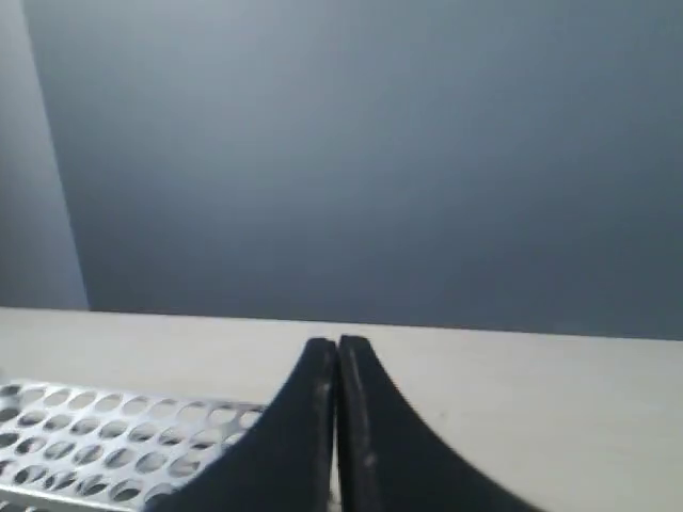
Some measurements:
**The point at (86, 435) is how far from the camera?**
~39.4 centimetres

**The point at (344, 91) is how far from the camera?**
~85.2 centimetres

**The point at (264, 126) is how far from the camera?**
~90.3 centimetres

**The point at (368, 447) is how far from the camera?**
~7.4 centimetres

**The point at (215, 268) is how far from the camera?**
~101.6 centimetres

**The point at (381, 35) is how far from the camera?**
~81.2 centimetres

